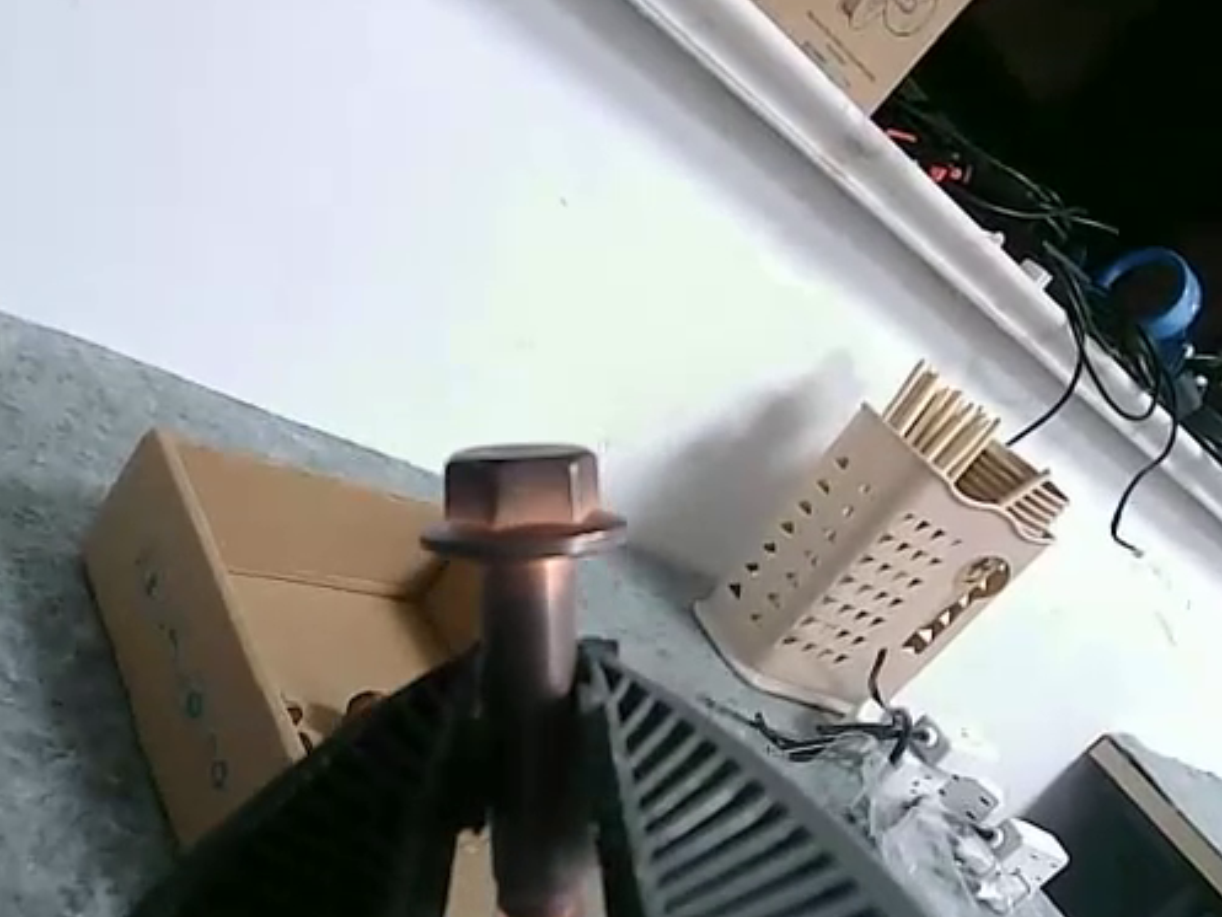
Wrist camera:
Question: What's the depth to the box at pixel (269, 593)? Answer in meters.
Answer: 0.387 m

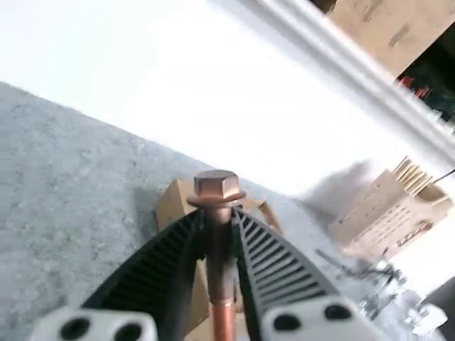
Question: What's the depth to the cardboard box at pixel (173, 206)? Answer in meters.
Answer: 0.339 m

